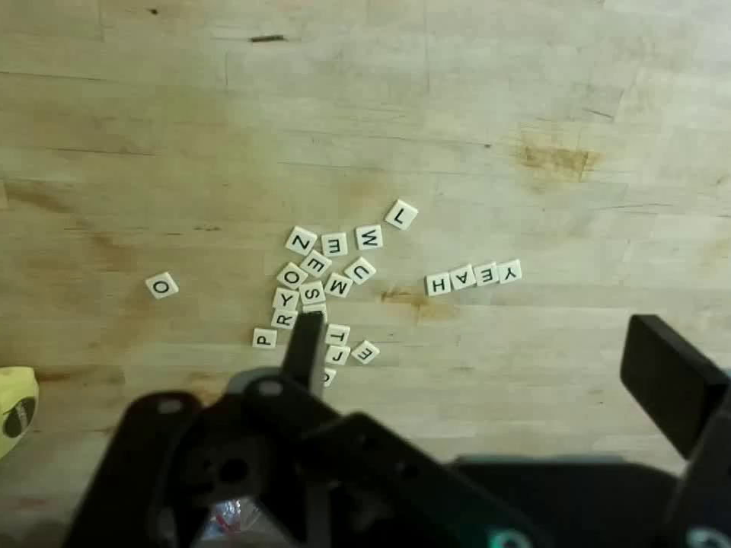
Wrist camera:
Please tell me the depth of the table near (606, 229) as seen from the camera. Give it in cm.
About 44.8 cm from the camera.
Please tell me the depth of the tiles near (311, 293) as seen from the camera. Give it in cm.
About 44.6 cm from the camera.
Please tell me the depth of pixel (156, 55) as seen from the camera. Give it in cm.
About 34.5 cm from the camera.
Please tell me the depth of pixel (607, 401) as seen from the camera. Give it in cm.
About 55.6 cm from the camera.
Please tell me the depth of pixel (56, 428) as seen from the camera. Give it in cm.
About 49.9 cm from the camera.
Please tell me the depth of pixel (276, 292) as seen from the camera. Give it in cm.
About 44.2 cm from the camera.
